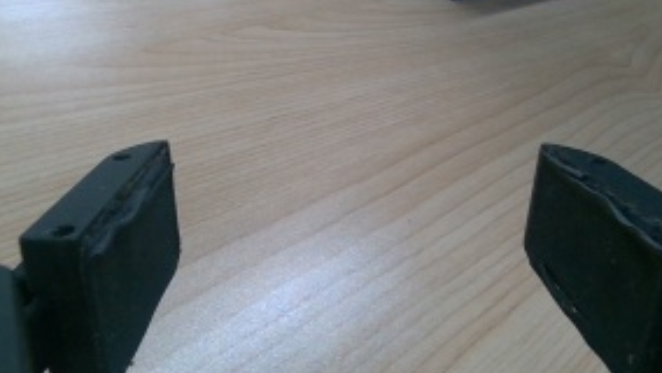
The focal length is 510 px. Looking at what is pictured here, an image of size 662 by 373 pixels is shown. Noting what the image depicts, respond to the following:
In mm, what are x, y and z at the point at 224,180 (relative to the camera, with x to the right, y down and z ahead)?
(-40, -2, 188)

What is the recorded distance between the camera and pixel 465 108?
0.257m

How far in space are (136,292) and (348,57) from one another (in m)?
0.199

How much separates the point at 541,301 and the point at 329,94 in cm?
12.6

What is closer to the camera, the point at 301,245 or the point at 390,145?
the point at 301,245

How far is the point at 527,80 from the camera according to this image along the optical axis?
29.1cm

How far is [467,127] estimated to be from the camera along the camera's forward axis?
0.814ft

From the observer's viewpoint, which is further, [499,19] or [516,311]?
[499,19]

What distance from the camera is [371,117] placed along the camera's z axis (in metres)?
0.234

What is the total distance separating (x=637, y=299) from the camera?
0.077 metres

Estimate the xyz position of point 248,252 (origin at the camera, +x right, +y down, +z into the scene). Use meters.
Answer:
(-0.028, 0.023, 0.172)

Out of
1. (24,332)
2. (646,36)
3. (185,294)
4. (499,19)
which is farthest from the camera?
(646,36)

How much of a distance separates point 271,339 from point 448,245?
0.080m

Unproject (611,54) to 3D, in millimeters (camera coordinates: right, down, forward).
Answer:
(189, -89, 341)

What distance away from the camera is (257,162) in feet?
0.651

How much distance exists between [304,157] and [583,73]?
0.207m

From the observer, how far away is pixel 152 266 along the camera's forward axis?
9.2 cm

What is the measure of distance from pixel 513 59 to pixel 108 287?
11.18 inches

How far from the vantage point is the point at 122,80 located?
20.7cm

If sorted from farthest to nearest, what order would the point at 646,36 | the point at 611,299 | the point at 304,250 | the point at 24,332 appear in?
the point at 646,36
the point at 304,250
the point at 611,299
the point at 24,332

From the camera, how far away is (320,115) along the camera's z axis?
22.5 centimetres

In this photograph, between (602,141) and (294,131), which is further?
(602,141)

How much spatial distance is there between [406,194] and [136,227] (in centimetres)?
14.0
